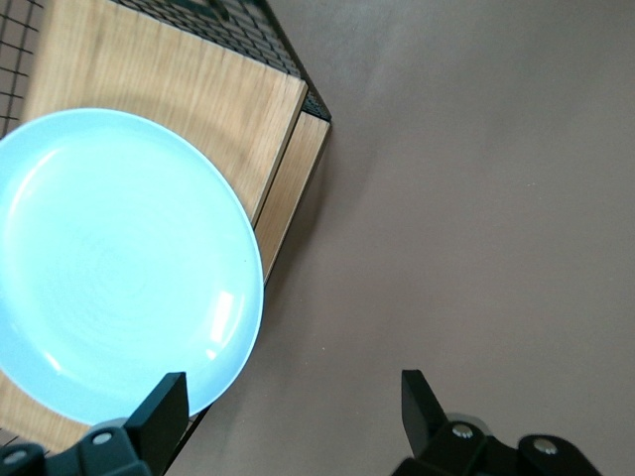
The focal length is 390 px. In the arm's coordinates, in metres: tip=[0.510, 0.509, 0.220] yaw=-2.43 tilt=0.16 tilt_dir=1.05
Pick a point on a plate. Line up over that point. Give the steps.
Plate: pixel (131, 268)
Spot straight below the gripper: (339, 262)
Offset right in the picture ≈ -0.107 m
Offset up in the picture ≈ 0.034 m
Picture right, in the arm's axes = (cos(yaw), sin(yaw)) = (cos(-2.43), sin(-2.43)) = (-0.757, -0.653)
Picture up, in the arm's axes = (-sin(yaw), cos(yaw)) = (0.653, -0.757)
Move = offset right * picture right + offset up * picture up = -0.107 * (-0.757, -0.653) + 0.034 * (0.653, -0.757) = (0.103, 0.044) m
Goal = tip + move = (0.510, 0.509) + (0.103, 0.044) = (0.613, 0.553) m
Length of the move = sqrt(0.103^2 + 0.044^2) = 0.112 m
Already lined up (within 0.02 m)? 0.112 >= 0.02, so no
